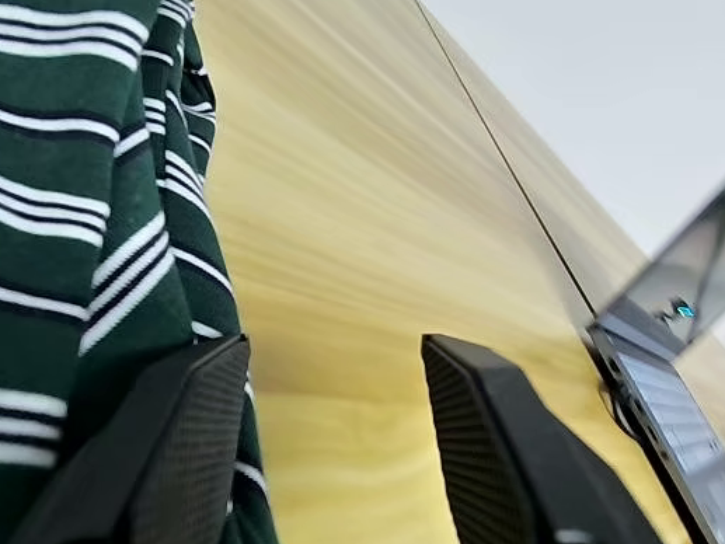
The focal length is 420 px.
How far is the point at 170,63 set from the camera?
0.142 m

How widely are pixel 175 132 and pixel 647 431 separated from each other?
340mm

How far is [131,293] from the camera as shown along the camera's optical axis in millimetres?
89

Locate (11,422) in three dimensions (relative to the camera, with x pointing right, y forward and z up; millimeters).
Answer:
(-55, 62, -23)

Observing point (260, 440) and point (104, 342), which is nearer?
point (104, 342)

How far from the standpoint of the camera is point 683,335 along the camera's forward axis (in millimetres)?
397

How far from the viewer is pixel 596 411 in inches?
11.33

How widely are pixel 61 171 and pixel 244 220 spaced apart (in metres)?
0.066

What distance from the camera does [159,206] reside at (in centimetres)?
10.3

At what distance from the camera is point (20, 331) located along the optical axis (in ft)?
0.227

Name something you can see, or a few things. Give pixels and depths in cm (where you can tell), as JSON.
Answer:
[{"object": "laptop", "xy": [678, 408]}, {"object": "striped cloth", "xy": [16, 223], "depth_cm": 7.8}]

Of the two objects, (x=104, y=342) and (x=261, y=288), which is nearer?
(x=104, y=342)

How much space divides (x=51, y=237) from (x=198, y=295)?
1.28 inches

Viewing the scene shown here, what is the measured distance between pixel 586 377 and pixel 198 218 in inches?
11.68

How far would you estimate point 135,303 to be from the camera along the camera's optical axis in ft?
0.290

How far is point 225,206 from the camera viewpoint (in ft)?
0.479

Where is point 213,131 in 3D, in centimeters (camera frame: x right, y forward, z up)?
(-5.6, 16.0, 5.2)

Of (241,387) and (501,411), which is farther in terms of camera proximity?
(241,387)
